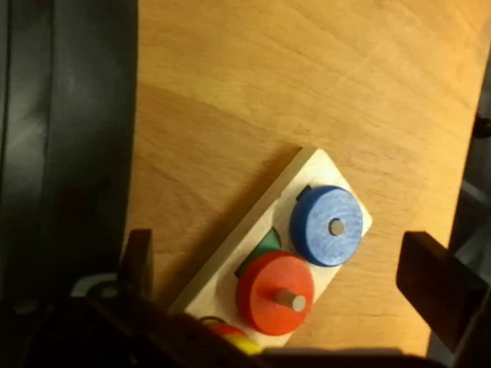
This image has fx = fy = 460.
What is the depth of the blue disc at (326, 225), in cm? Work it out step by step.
Real size ≈ 3.7 cm
Edge pixels: (326, 185), (326, 267)
Size in the image = 267 - 185 = 82 px
Distance = focal length × real size / size in the image = 460 × 3.7 / 82 = 20.8 cm
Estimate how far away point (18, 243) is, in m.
0.127
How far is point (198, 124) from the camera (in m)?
0.202
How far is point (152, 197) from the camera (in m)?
0.195
